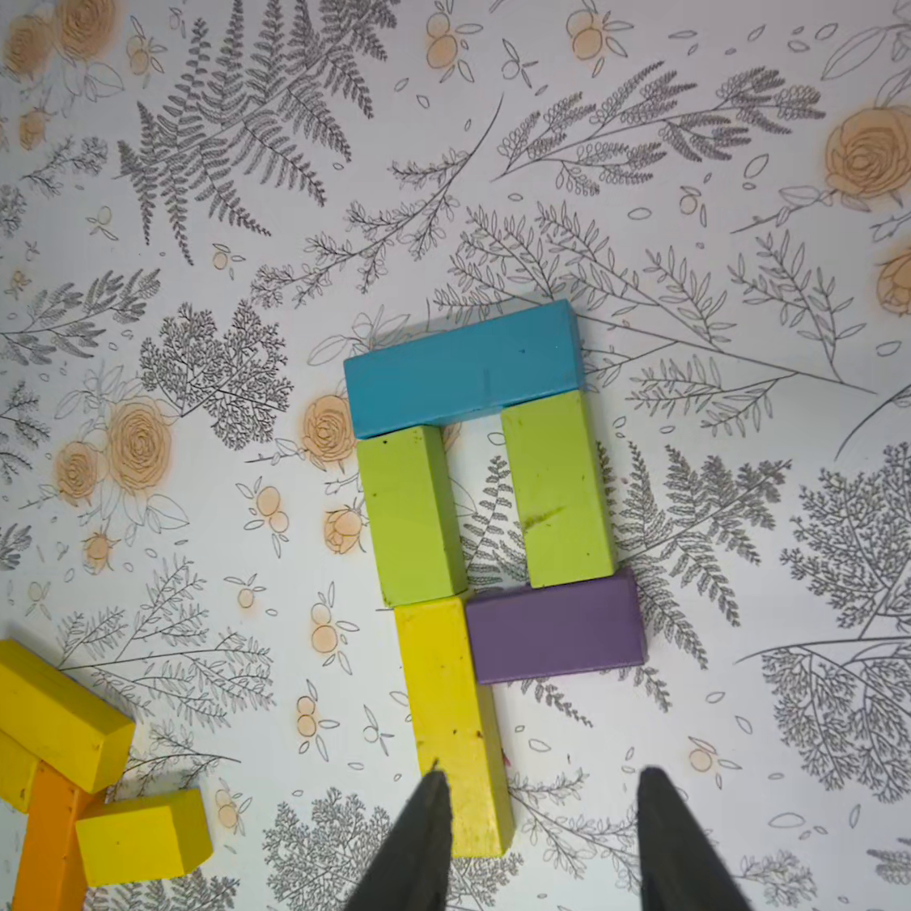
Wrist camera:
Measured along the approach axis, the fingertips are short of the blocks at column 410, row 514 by 113 millimeters.
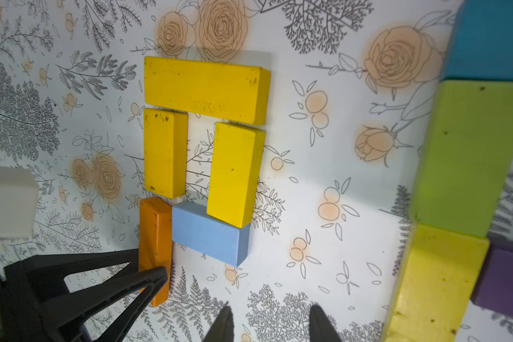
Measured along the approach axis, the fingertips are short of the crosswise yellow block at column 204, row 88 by 94 millimeters.
